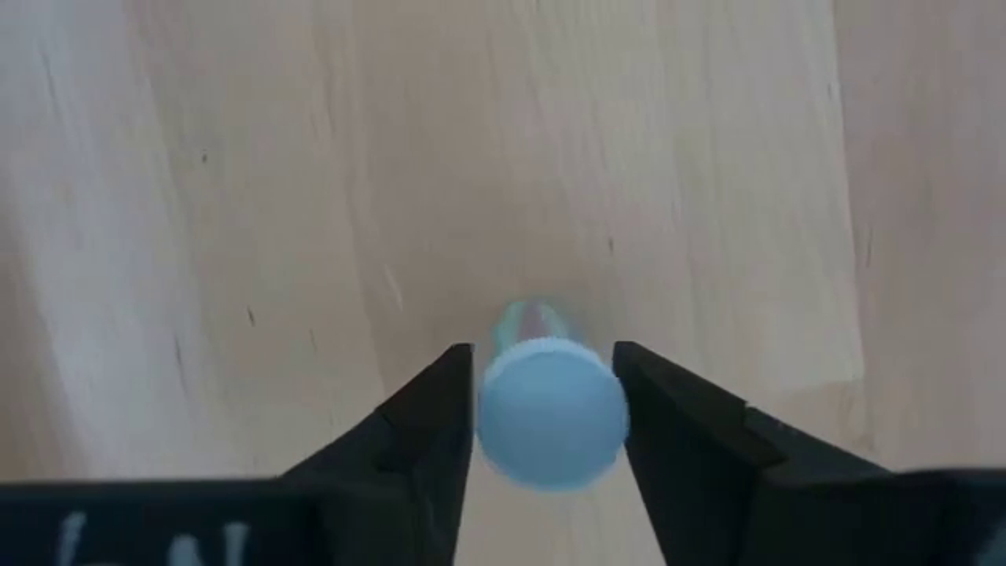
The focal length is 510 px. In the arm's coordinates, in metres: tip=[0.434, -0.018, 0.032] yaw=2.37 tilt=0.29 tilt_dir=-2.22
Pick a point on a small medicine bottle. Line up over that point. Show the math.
Small medicine bottle: at (549, 412)
Where the gripper would land: (552, 367)
Error right in the picture ≈ -0.002 m
Error up in the picture ≈ -0.001 m
Picture right, in the arm's axes = (cos(yaw), sin(yaw)) = (cos(2.37), sin(2.37)) = (-0.717, 0.697)
Picture up, in the arm's axes = (-sin(yaw), cos(yaw)) = (-0.697, -0.717)
Move = error right × picture right + error up × picture up = -0.002 × (-0.717, 0.697) + (-0.001) × (-0.697, -0.717) = (0.002, -0.001) m
Goal = tip + move = (0.434, -0.018) + (0.002, -0.001) = (0.436, -0.019) m
Length of the move = √(0.002² + (-0.001)²) = 0.002 m
Lined up to begin with (within 0.02 m)? 0.002 < 0.02, so yes
